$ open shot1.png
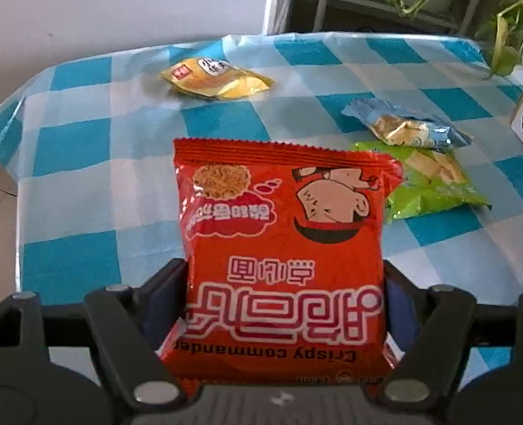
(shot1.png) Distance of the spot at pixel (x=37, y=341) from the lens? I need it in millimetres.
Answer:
74 millimetres.
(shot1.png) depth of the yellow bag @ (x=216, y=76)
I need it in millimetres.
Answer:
322 millimetres.
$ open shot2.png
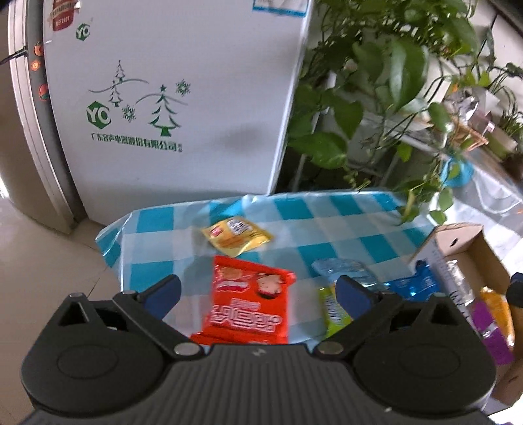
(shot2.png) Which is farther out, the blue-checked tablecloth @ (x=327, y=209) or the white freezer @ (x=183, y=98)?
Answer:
The blue-checked tablecloth.
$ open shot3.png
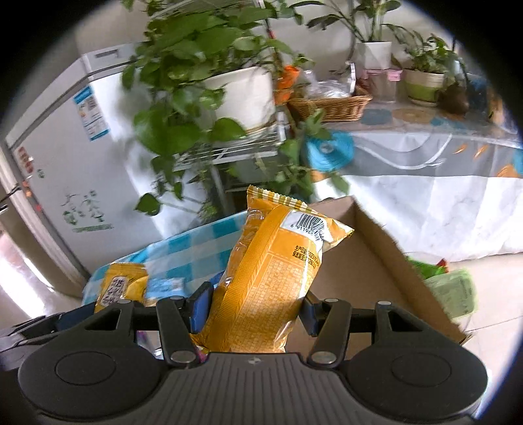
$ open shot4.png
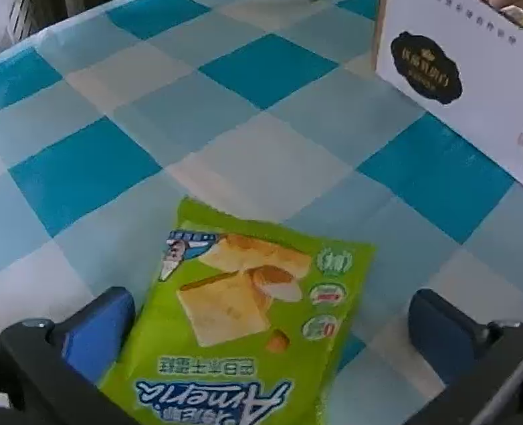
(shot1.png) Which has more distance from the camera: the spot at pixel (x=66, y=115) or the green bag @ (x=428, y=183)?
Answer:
The spot at pixel (x=66, y=115).
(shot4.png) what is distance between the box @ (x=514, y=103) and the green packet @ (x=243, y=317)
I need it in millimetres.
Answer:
131 millimetres.
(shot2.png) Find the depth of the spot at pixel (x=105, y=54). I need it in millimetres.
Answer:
265 millimetres.
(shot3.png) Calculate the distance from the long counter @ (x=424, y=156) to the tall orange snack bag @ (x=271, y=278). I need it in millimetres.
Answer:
495 millimetres.
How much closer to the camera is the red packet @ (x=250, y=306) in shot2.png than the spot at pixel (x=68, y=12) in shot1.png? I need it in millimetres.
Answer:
184 millimetres.
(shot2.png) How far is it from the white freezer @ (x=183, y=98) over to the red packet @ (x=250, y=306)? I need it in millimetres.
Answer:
291 millimetres.
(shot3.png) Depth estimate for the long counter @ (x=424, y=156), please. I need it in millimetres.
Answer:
413 millimetres.
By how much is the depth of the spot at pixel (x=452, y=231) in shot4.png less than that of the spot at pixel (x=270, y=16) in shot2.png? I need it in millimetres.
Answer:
32 millimetres.
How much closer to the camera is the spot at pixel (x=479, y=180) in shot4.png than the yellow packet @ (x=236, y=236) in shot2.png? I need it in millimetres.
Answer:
117 millimetres.
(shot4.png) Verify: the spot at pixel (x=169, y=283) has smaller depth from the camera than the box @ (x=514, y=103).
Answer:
Yes.
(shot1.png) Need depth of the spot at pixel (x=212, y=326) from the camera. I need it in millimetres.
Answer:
127 millimetres.
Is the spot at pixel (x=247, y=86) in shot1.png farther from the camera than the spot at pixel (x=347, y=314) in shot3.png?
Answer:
Yes.
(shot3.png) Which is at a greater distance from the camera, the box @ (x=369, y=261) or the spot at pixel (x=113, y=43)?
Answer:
The spot at pixel (x=113, y=43).
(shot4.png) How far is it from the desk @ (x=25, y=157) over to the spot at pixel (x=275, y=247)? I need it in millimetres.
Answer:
133 millimetres.
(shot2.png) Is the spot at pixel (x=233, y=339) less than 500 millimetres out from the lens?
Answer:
Yes.
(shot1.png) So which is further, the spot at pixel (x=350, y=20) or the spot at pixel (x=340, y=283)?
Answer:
The spot at pixel (x=350, y=20).
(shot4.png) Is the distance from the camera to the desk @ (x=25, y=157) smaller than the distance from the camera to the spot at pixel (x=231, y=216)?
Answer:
No.
